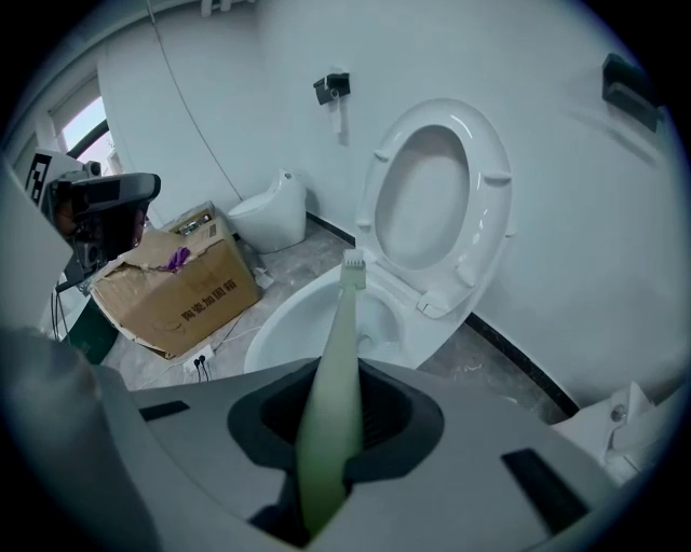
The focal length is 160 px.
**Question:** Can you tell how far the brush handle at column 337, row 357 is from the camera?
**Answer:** 10.0 cm

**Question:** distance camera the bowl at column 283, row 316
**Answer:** 42.5 cm

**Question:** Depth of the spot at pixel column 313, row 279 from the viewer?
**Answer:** 109.0 cm

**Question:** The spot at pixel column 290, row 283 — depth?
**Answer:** 109.3 cm

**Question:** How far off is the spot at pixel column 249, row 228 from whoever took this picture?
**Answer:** 114.6 cm

